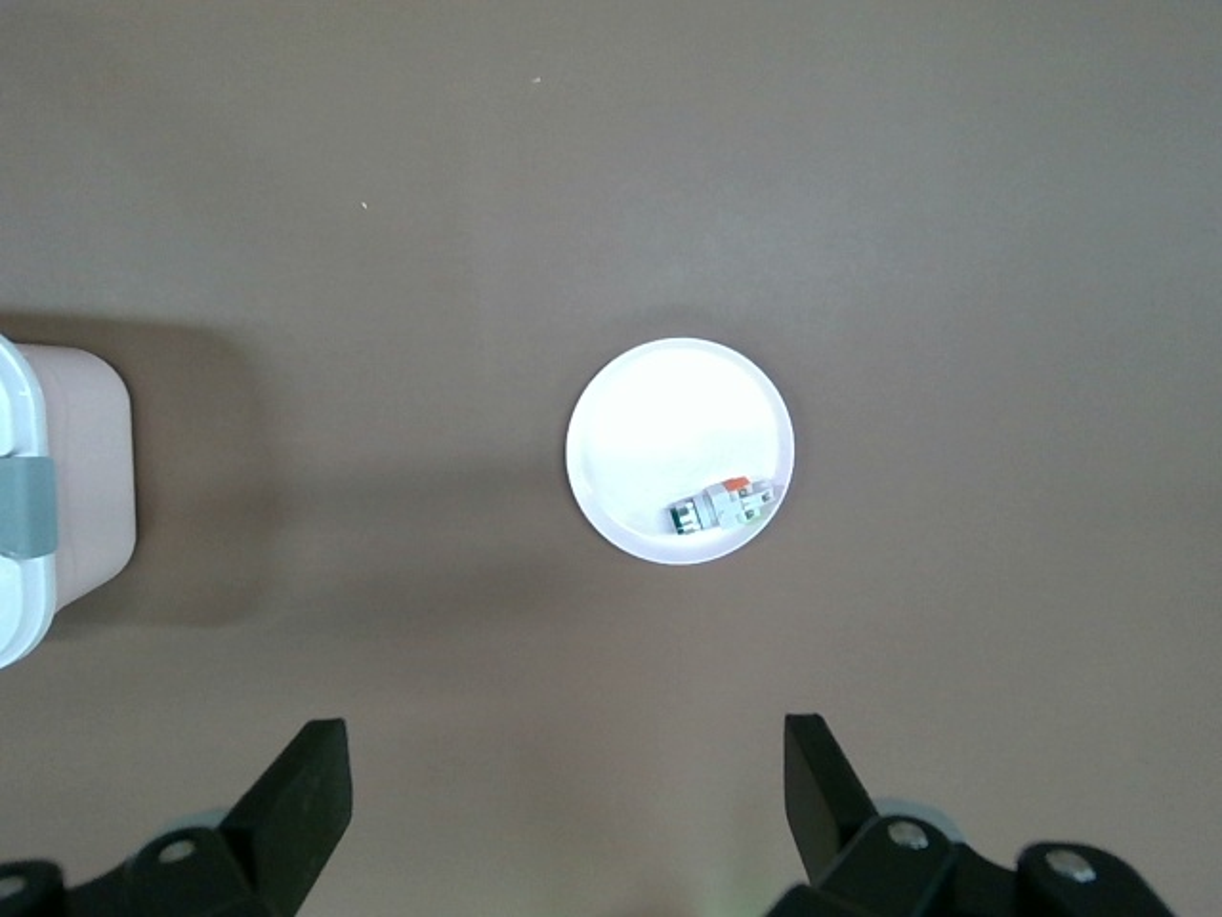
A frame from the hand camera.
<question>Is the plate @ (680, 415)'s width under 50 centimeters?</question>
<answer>Yes</answer>
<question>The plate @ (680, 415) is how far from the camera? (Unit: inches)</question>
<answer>About 23.8 inches</answer>
